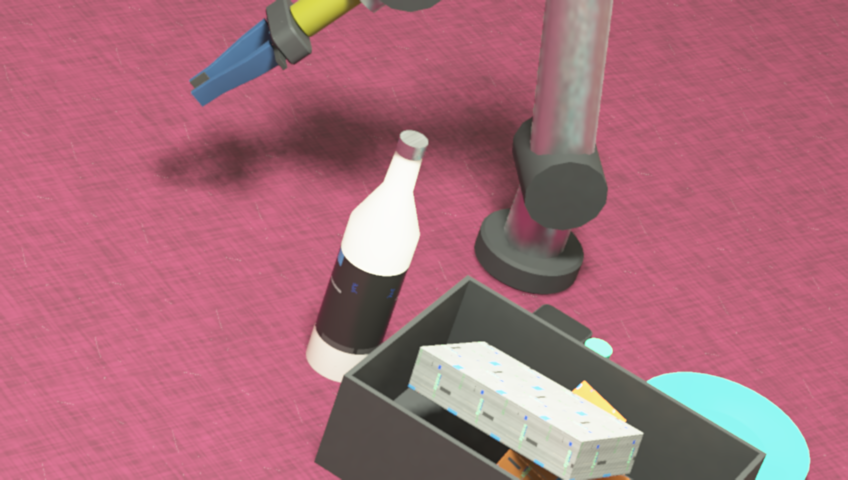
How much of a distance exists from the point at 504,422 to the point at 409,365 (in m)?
0.20

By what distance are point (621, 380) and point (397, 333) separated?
0.827ft

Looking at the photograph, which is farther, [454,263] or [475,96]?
[475,96]

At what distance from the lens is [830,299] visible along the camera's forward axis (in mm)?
3650

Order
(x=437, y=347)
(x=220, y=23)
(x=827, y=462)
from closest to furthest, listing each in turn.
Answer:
(x=437, y=347)
(x=827, y=462)
(x=220, y=23)

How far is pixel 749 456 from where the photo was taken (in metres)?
3.16

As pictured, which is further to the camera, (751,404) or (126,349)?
(751,404)

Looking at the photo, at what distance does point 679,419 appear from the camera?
3.19 m

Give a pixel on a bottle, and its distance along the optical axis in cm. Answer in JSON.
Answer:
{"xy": [369, 267], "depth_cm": 316.4}

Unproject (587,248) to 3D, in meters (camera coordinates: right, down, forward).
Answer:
(0.195, 0.010, 3.592)

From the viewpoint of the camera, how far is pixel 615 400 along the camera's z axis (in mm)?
3224

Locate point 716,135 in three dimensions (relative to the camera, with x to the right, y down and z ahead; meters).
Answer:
(0.377, -0.135, 3.884)

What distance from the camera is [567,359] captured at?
3.23 meters

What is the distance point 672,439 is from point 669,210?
0.56 metres

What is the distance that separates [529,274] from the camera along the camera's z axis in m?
3.46

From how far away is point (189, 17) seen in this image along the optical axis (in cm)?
375.8

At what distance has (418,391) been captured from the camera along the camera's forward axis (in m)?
3.14

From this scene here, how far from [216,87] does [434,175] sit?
0.41 m
